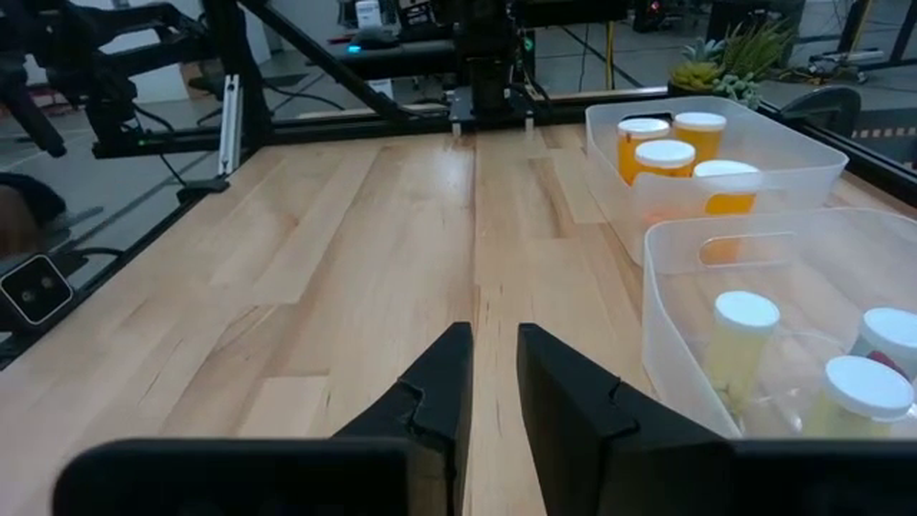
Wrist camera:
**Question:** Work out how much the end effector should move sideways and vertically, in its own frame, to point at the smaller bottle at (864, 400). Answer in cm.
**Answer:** 13.8 cm to the right; 5.0 cm down

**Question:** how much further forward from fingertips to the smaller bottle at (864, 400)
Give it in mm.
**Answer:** 43 mm

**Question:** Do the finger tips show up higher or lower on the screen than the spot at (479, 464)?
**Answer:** higher

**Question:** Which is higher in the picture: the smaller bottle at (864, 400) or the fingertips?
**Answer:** the fingertips

